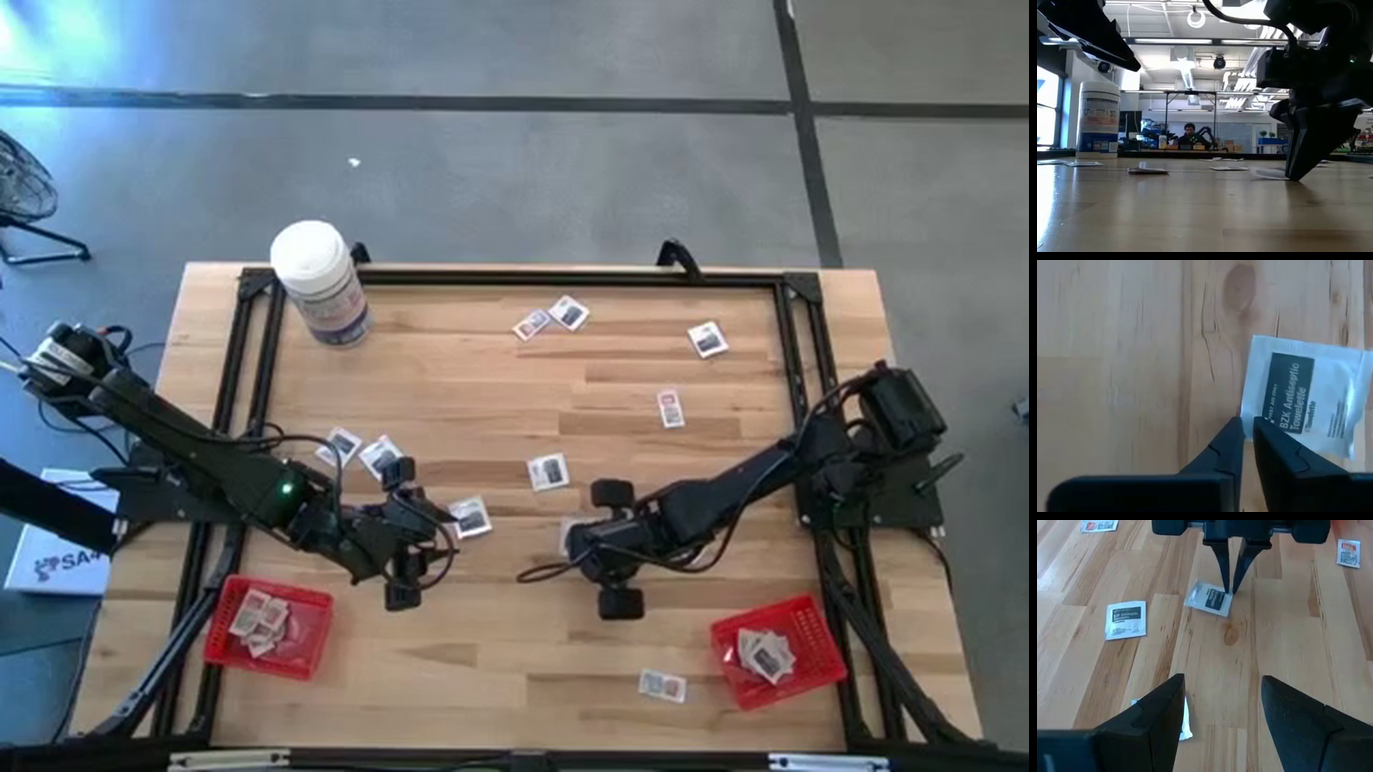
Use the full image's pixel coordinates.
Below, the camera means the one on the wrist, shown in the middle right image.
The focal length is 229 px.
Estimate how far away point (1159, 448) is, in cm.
9.9
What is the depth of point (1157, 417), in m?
0.10
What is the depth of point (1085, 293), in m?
0.10
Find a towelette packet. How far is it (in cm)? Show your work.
Pixel: (1308, 394)
Edge pixels: (1245, 384), (1364, 405)
Apparent size = √((1364 − 1245)² + (405 − 384)²) = 121 px
True size ≈ 5.7 cm
Depth = focal length × true size / apparent size = 229 × 5.7 / 121 = 10.8 cm
